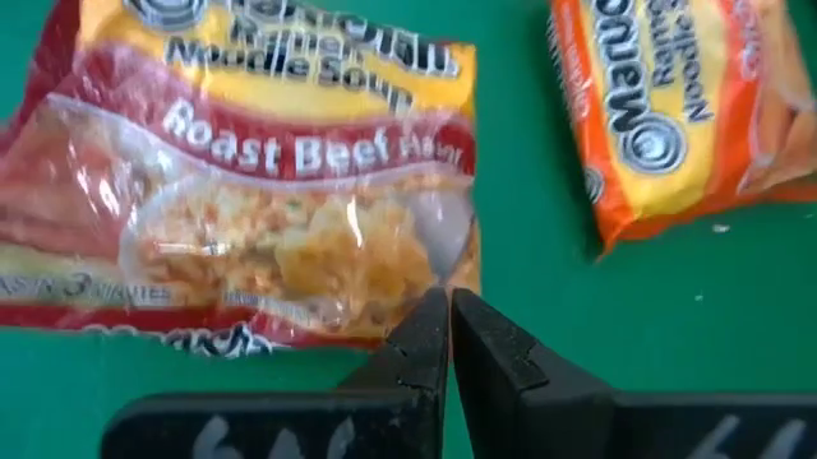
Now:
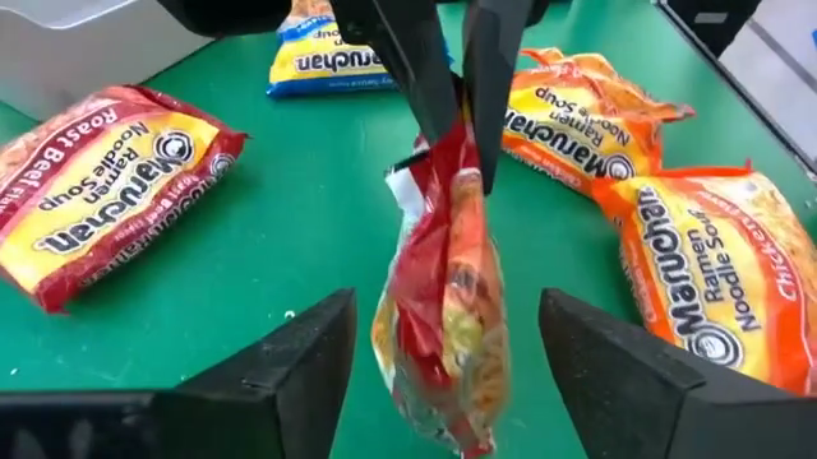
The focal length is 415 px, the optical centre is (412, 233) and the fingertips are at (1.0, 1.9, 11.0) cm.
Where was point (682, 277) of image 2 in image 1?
[627, 53]
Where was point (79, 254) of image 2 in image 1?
out of view
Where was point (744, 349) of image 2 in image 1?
[687, 145]
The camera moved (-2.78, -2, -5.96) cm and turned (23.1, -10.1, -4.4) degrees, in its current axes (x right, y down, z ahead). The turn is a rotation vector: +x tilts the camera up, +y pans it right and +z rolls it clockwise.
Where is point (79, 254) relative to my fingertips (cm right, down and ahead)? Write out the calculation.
Match in image 1: out of view, so can't triangulate
Estimated depth ≈ 19.8 cm
Right of the camera ≈ -16.1 cm
Down from the camera ≈ 1.0 cm
Offset = (right, down, depth) − fingertips = (-16.1, 1.0, 19.8) − (1.0, 1.9, 11.0) = (-17.1, -0.9, 8.8) cm
Is that point where the fingertips would close? no
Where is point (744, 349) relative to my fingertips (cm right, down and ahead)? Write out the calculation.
Match in image 1: (687, 145)
Lens distortion: small
With the camera's turn undone = (687, 145) rotated by (-23.1, 10.1, 4.4) degrees = (811, 343)
Parallax in x = 811 − 744 = 67 px
Pixels from centre = 811 − 412 = 399 px
Depth = (focal length × move right − pixels from centre × move ahead) ÷ parallax = (415 × (-2.78) − 399 × (-5.96)) ÷ 67 = (-1153.7 − (-2378.04)) ÷ 67 = 1224.34 ÷ 67 = 18.3 cm
Right of the camera ≈ 14.9 cm
Down from the camera ≈ 5.2 cm
Offset = (right, down, depth) − fingertips = (14.9, 5.2, 18.3) − (1.0, 1.9, 11.0) = (13.9, 3.3, 7.3) cm
Is that point where the fingertips would close? no
